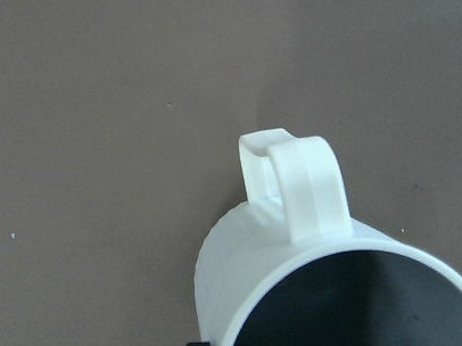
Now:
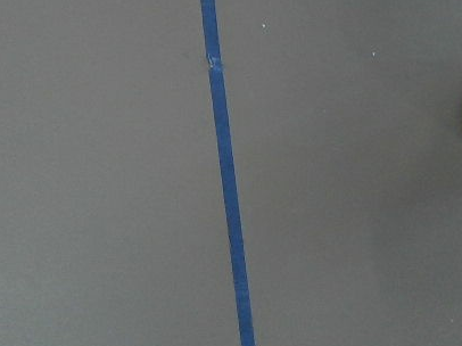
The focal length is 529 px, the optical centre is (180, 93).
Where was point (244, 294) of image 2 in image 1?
out of view
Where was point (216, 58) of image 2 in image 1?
out of view
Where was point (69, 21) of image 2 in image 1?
out of view
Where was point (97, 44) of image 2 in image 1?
out of view
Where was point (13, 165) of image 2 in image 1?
out of view
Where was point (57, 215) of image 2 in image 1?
out of view
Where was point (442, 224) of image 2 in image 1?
out of view
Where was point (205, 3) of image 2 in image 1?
out of view
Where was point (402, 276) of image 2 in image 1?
out of view
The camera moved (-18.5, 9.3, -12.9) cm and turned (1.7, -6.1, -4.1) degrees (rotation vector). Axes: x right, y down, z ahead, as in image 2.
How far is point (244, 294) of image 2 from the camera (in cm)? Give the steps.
Match in image 1: out of view, so can't triangulate
Depth ≈ 37.9 cm
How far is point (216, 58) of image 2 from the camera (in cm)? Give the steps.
Match in image 1: out of view, so can't triangulate
Depth ≈ 37.1 cm
